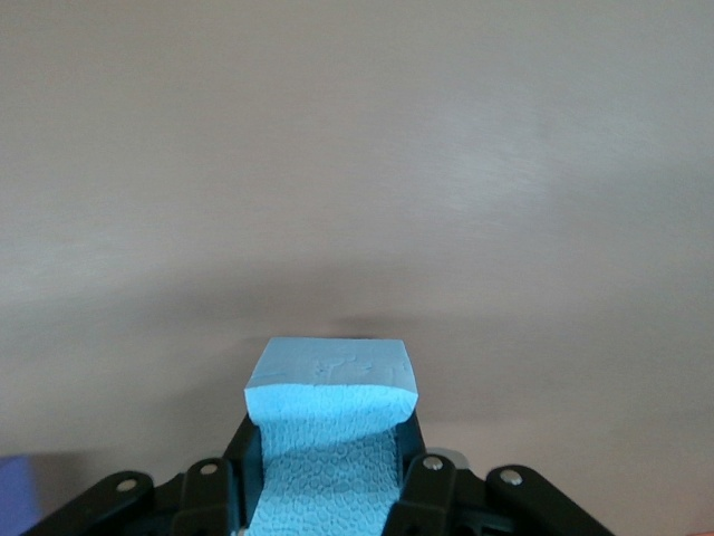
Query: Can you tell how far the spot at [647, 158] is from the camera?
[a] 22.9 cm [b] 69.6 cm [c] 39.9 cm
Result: a
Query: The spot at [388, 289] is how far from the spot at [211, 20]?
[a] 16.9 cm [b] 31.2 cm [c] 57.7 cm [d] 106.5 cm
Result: a
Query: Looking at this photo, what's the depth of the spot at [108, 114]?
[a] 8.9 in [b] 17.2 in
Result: a
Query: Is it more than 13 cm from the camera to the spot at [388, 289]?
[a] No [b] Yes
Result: b
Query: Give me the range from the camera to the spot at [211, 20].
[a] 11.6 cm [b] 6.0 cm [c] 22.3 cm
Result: c
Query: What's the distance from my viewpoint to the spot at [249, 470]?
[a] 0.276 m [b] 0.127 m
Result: b
